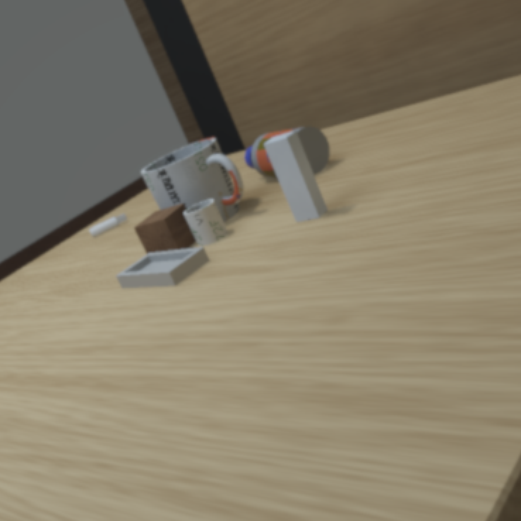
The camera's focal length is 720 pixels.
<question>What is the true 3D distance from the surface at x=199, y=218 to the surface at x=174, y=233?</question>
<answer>3.5 cm</answer>
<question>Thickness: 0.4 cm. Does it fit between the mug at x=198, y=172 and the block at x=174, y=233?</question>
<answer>Yes</answer>
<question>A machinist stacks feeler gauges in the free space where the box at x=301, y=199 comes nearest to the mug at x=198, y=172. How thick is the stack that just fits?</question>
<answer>9.1 cm</answer>
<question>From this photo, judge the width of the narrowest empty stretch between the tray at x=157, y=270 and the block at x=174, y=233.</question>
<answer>1.2 cm</answer>
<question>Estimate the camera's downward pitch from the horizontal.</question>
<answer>18 deg</answer>
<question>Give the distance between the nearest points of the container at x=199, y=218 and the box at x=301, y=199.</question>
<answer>9.4 cm</answer>
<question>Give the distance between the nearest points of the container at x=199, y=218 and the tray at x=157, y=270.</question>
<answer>3.7 cm</answer>
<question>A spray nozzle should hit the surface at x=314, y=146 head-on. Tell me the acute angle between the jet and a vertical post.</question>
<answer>90 deg</answer>
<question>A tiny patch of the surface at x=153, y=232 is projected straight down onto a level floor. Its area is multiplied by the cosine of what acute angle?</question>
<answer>89 deg</answer>
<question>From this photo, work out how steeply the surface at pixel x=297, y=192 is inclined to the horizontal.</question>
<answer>90 deg</answer>
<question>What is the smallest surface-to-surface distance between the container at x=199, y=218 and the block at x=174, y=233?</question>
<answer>0.9 cm</answer>
